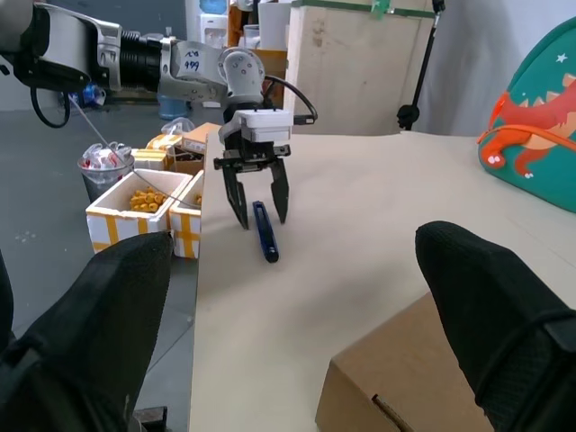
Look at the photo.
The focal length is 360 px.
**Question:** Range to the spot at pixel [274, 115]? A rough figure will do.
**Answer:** Depth: 0.32 metres.

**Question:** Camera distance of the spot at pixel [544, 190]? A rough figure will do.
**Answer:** It's roughly 0.51 metres from the lens.

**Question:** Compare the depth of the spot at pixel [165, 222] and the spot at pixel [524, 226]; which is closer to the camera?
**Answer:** The nearer one is the spot at pixel [524, 226].

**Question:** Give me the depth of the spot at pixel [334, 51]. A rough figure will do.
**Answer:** Estimated at 1.01 metres.

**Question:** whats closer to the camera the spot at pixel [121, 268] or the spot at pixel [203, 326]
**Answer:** The spot at pixel [121, 268].

